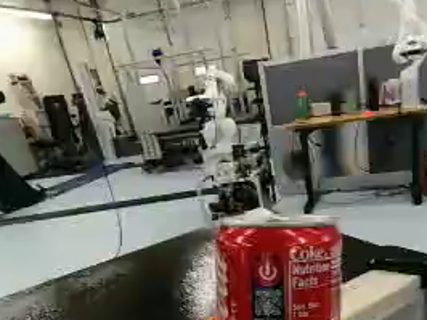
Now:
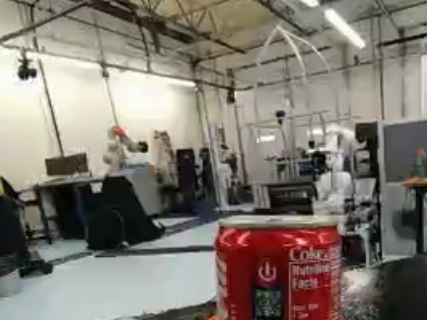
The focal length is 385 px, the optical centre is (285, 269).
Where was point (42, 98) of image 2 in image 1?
out of view
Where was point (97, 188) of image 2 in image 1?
out of view
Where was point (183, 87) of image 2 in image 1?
[38, 20]
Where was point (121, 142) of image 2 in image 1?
out of view
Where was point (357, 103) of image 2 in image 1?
[241, 37]
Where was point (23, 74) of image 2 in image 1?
out of view
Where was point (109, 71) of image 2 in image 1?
out of view
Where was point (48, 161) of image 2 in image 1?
out of view
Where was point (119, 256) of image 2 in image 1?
out of view
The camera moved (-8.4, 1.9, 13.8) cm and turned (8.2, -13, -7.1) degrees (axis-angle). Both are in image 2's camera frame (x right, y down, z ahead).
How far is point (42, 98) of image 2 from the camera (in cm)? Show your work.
Same point in image 1: out of view, so can't triangulate
Depth: about 617.9 cm
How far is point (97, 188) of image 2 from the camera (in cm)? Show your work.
Same point in image 1: out of view, so can't triangulate
Depth: about 616.9 cm
